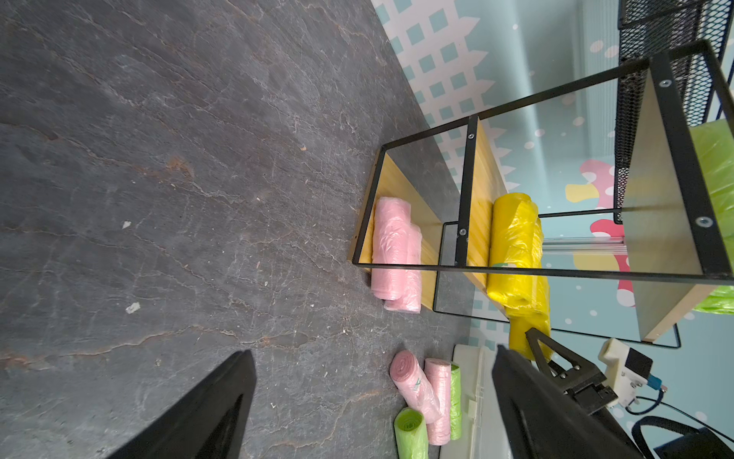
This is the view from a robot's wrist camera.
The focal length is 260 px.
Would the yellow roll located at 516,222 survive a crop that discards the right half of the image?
no
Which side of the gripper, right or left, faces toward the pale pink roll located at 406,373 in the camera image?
right
